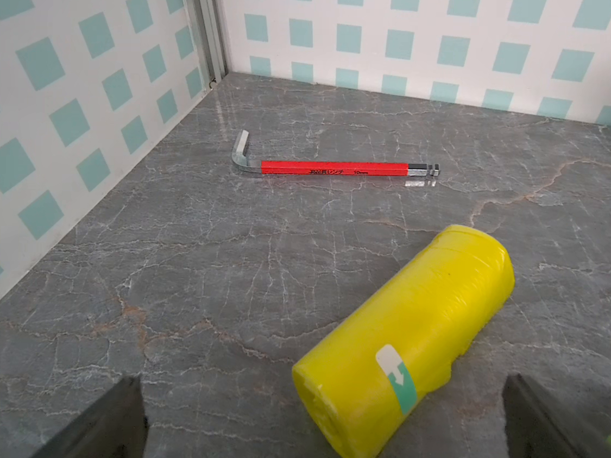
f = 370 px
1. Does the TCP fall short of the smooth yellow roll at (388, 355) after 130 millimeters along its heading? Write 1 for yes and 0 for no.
0
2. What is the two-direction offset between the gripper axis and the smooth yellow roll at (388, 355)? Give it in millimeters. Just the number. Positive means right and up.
[31, -45]
